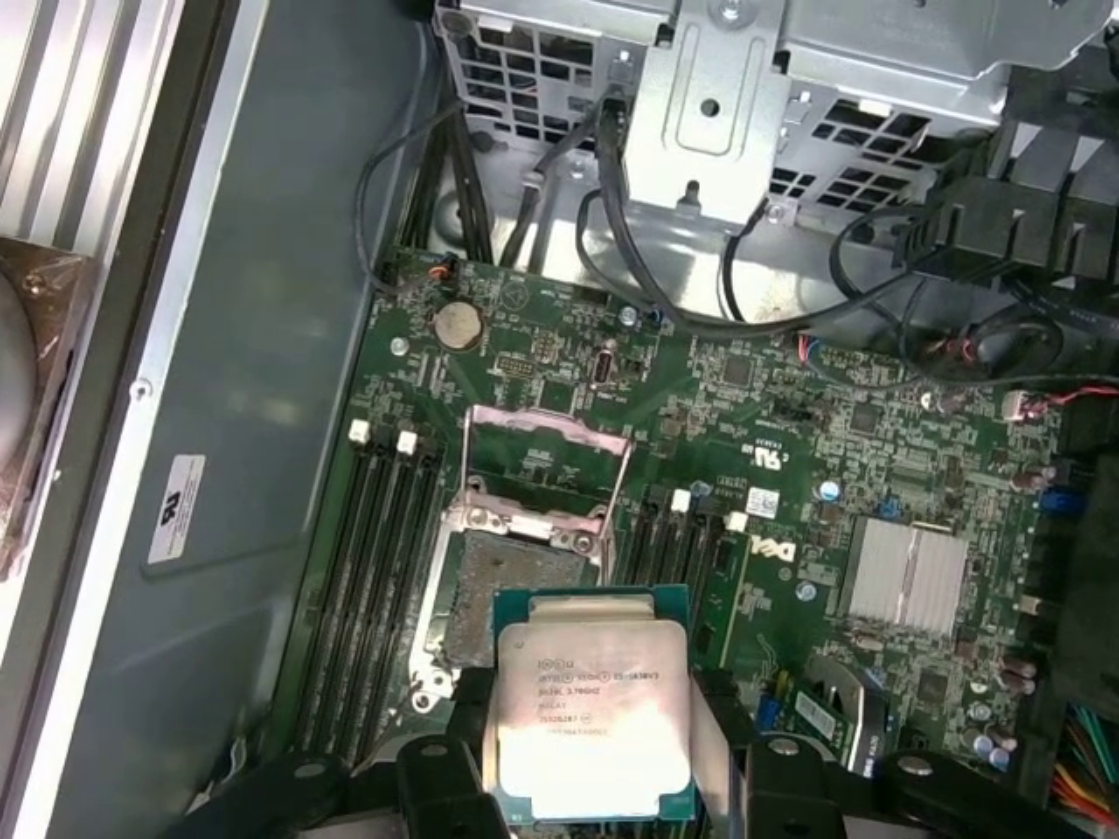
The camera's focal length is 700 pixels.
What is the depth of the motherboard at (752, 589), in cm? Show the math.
Real size ≈ 30.2 cm
Endpoints: (326, 495), (1015, 647)
Apparent size = √((1015 − 326)² + (647 − 495)²) = 706 px
Distance from the camera = focal length × real size / apparent size = 700 × 30.2 / 706 = 29.9 cm
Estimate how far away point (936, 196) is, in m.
0.241
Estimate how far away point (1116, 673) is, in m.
0.250
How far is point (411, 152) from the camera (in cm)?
31.1
